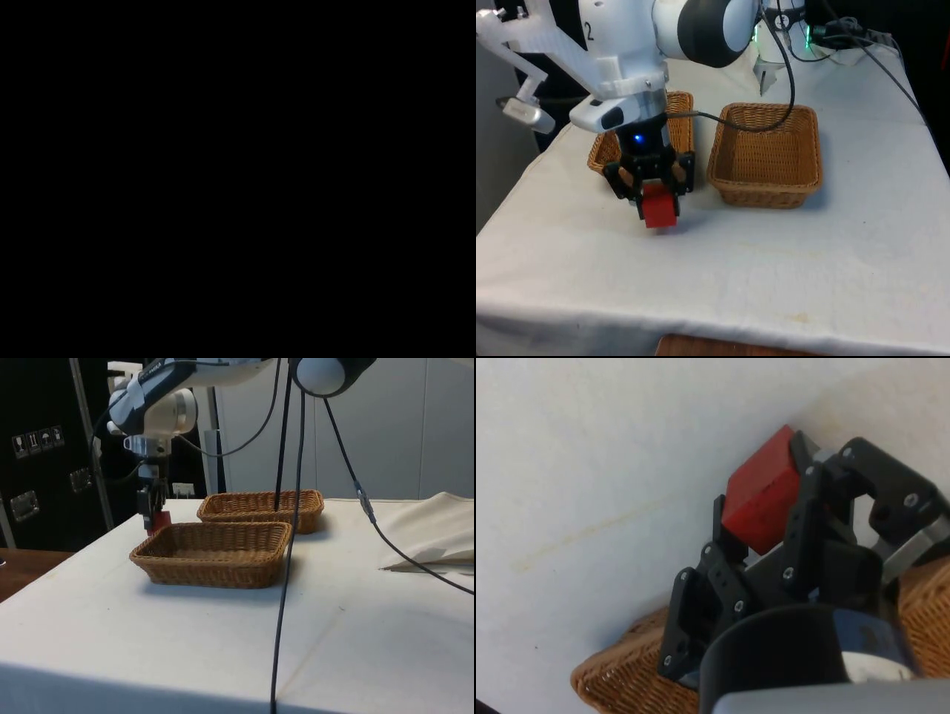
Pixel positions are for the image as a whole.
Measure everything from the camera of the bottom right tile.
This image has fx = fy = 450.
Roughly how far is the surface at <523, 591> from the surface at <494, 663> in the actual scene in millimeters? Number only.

144

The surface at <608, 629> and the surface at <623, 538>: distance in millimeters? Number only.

122

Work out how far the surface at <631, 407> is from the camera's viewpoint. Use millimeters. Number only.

288

